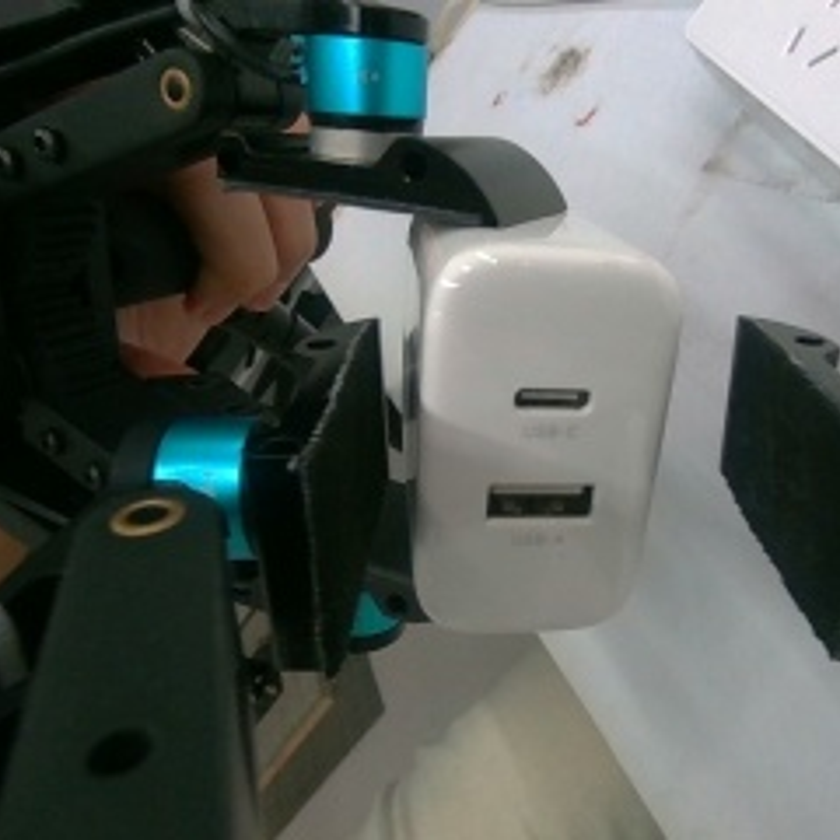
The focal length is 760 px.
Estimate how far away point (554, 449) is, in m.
0.084
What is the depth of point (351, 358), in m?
0.092
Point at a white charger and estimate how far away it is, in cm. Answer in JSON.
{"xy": [540, 358], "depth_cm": 8.0}
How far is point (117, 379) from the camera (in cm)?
14.3
